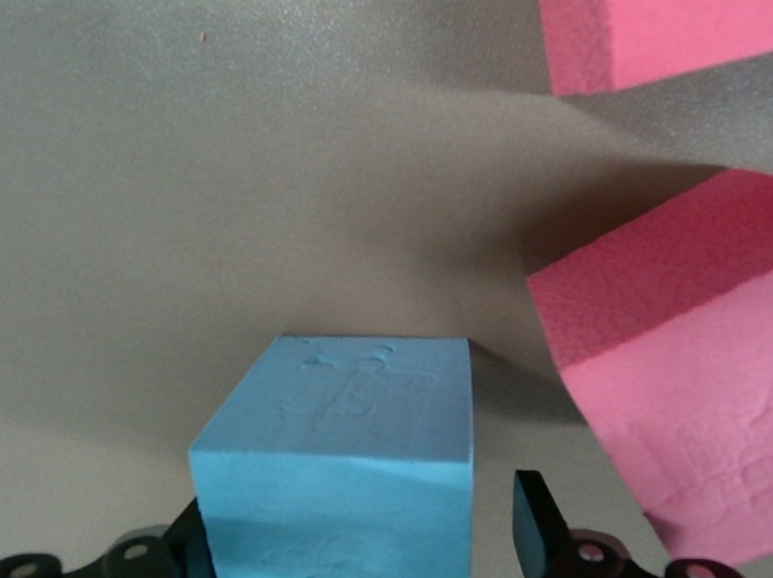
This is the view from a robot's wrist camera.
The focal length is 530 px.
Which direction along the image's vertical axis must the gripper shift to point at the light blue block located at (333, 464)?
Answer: The answer is up.
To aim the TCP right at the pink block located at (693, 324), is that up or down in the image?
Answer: In the picture, up.
